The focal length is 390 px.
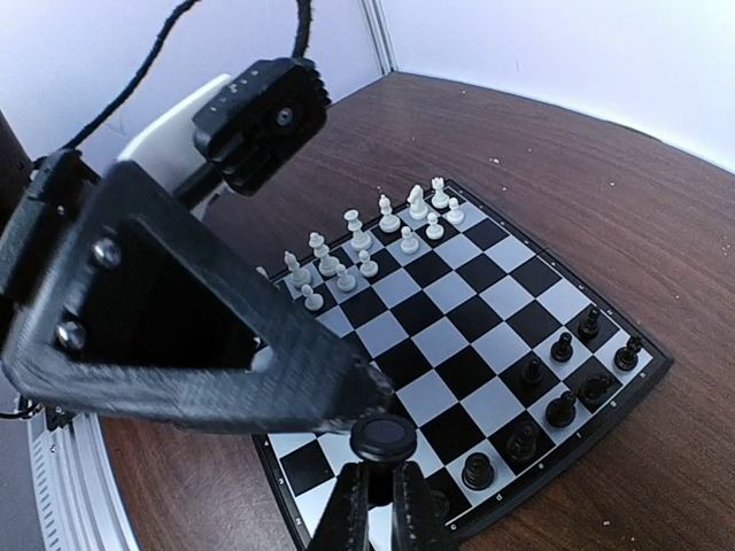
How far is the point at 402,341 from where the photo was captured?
28.6 cm

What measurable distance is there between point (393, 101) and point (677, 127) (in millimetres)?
442

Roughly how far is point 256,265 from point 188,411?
35.6 cm

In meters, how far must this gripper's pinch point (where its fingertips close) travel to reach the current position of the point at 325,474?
0.163

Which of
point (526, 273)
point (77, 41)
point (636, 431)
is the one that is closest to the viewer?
point (636, 431)

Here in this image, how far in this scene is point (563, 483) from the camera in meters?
0.202

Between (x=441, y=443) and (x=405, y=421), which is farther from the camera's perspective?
(x=441, y=443)

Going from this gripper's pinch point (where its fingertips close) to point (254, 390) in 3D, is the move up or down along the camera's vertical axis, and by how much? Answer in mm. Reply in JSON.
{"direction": "up", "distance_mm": 32}

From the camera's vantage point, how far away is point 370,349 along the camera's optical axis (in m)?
0.288

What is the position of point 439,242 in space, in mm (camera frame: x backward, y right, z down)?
(-342, 58, -27)

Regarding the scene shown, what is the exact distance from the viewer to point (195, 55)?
516mm

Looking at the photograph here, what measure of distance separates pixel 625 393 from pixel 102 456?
450 mm

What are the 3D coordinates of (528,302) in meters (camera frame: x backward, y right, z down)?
(-0.279, 0.118, 0.022)

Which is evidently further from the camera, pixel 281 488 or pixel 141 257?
pixel 281 488

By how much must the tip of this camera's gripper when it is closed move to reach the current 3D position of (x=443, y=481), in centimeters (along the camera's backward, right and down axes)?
(-11.9, 4.1, 7.2)

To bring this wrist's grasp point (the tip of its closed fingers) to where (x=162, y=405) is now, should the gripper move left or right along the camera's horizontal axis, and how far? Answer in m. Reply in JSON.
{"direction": "left", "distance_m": 0.045}

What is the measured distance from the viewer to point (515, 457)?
206 millimetres

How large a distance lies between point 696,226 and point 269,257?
0.452 metres

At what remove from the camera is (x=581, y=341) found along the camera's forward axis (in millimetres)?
246

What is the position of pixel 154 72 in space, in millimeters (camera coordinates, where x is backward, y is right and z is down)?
(-487, -341, -313)

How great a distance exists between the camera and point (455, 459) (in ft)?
0.716

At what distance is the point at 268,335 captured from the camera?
0.075m

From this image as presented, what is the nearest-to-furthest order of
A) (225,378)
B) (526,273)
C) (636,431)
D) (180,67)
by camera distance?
(225,378)
(636,431)
(526,273)
(180,67)

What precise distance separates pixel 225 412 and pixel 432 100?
606mm

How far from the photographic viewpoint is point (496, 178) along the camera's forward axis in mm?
409

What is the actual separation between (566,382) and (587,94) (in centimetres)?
44.4
